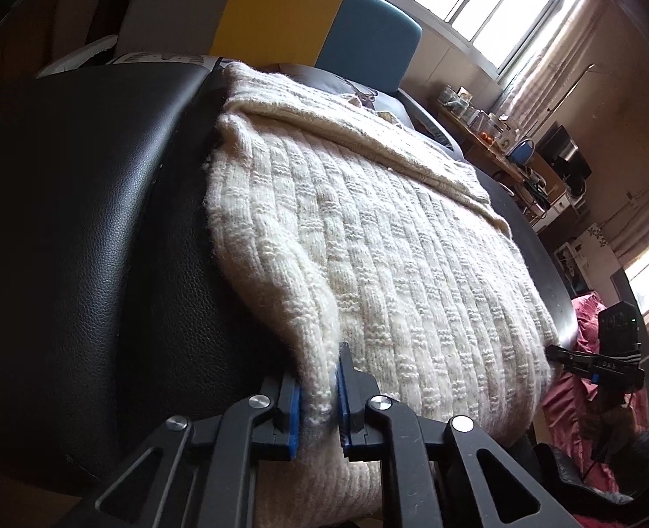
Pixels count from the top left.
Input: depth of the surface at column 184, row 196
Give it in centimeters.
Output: 16.2 cm
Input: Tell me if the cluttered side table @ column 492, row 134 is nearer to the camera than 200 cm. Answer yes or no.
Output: Yes
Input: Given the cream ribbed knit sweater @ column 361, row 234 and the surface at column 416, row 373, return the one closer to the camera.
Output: The surface at column 416, row 373
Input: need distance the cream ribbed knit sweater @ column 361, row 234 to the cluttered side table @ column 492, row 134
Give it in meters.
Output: 1.499 m
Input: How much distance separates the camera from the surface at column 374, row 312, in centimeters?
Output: 14.6 cm
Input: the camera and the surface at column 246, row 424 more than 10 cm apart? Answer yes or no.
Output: No
